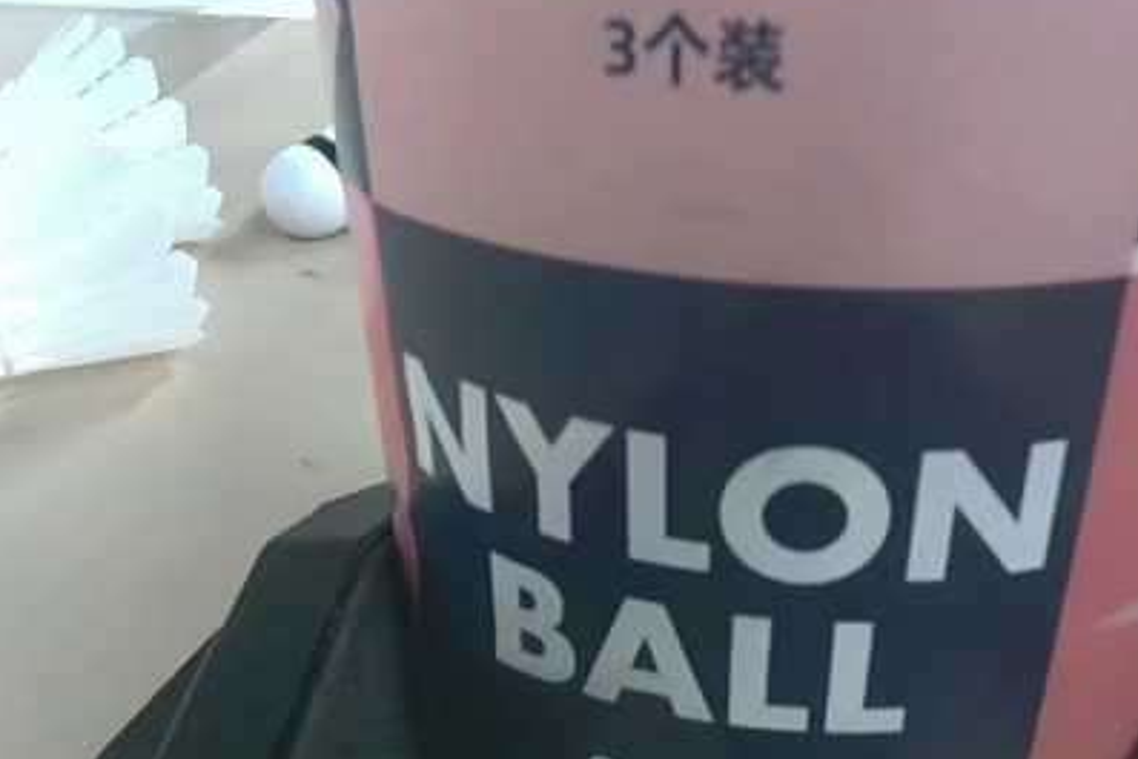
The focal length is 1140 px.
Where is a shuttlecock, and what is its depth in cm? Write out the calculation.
Pixel: (299, 187)
Endpoints: (294, 148), (313, 238)
Apparent size = √((313 − 294)² + (238 − 148)²) = 92 px
Actual size ≈ 2.4 cm
Depth = focal length × actual size / apparent size = 1140 × 2.4 / 92 = 29.7 cm
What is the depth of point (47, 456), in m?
0.216
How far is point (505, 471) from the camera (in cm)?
6.2
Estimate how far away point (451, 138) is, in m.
0.058
